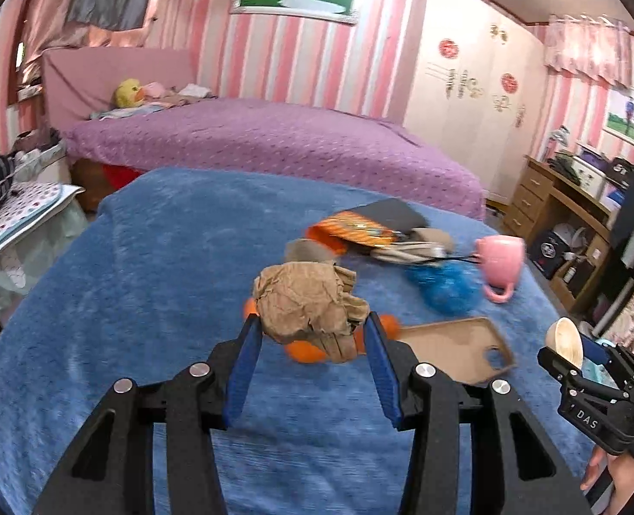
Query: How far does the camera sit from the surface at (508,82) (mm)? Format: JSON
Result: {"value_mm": 1675}
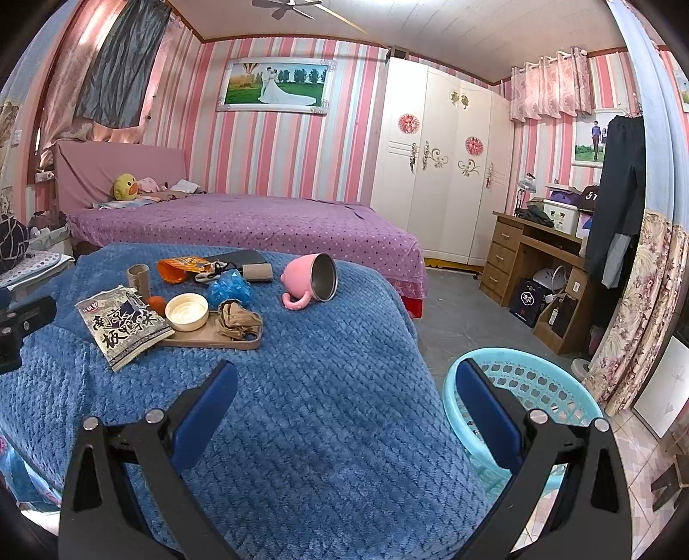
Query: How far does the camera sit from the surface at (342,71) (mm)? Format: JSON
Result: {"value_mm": 2377}
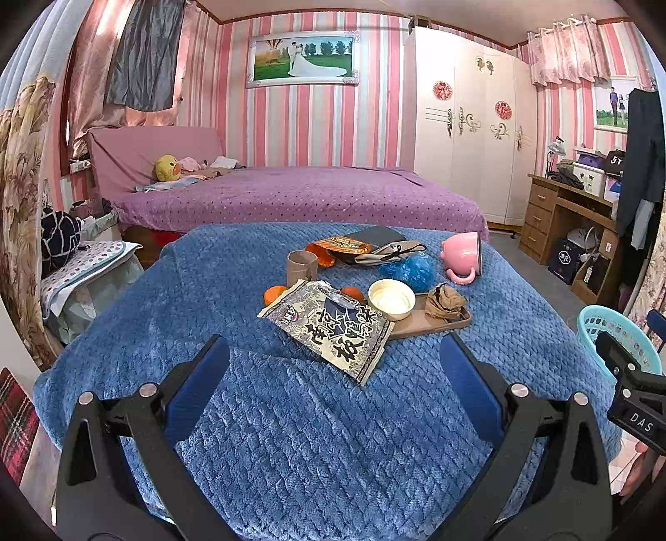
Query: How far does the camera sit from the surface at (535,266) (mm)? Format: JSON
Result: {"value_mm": 1674}
